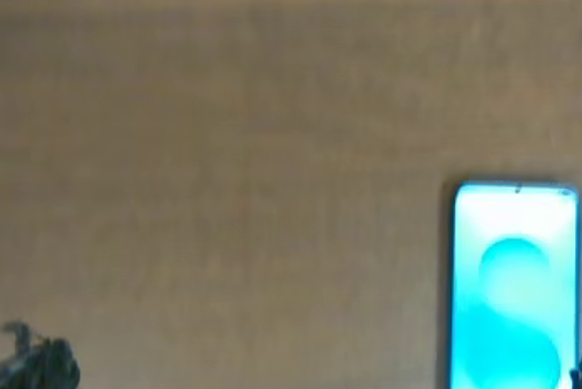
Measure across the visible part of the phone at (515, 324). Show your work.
True size ≈ 7.4 cm
Endpoints: (451, 323), (578, 325)
Size in pixels = √((578 - 451)² + (325 - 323)²) = 127 px
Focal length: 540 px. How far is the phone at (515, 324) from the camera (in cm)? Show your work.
Distance from the camera = focal length × true size / size in pixels = 540 × 7.4 / 127 = 31.5 cm
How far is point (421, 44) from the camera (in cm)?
33.3
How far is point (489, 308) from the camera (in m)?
0.313
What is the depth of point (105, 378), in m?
0.310
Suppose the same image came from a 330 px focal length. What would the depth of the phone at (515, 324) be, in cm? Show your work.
Distance from the camera = focal length × true size / size in pixels = 330 × 7.4 / 127 = 19.2 cm
